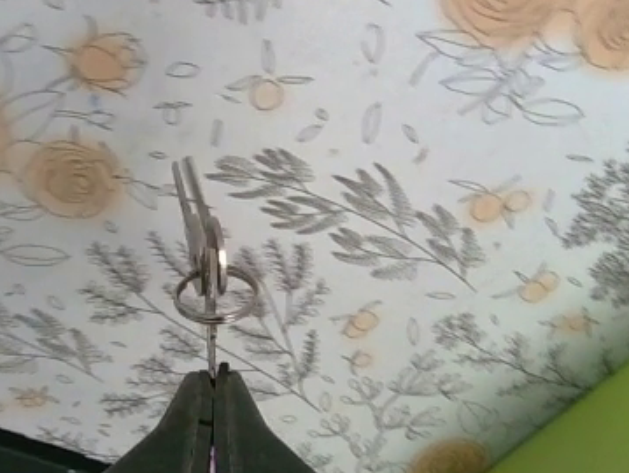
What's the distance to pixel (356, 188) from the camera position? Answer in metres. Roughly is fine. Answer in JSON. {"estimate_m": 0.23}
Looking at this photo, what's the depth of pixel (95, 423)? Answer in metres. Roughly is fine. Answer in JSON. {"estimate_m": 0.26}
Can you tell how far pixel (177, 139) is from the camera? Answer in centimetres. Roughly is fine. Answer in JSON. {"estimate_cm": 21}
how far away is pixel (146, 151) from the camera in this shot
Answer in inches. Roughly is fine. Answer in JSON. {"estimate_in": 8}
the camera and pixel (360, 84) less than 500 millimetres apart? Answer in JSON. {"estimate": true}
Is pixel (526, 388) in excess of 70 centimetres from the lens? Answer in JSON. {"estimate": false}
